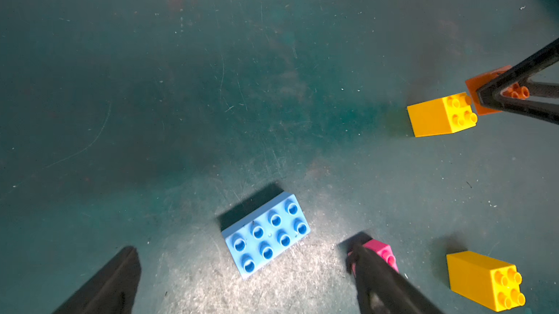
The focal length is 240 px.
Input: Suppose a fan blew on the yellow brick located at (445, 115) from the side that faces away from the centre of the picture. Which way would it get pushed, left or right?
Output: left
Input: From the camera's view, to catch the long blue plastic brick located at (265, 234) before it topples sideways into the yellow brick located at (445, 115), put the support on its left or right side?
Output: right
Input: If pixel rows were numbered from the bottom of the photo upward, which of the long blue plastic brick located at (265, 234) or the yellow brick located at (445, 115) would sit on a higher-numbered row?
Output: the yellow brick
